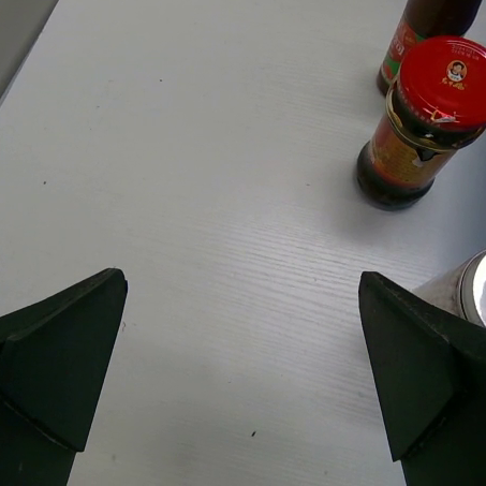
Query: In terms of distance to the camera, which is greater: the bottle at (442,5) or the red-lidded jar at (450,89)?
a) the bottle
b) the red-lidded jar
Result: a
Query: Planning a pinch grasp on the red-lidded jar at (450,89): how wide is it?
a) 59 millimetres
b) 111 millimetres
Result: a
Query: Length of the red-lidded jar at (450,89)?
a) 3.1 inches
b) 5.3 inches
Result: b
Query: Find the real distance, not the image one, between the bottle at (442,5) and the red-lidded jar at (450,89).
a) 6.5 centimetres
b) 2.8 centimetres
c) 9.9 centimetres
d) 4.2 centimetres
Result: c
